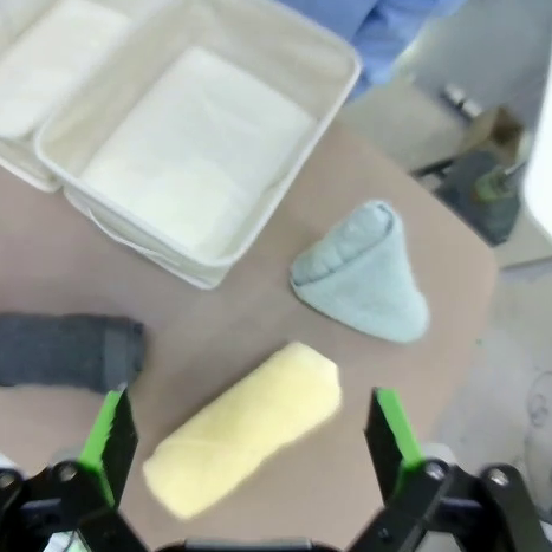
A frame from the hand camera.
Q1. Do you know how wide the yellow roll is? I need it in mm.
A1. 84

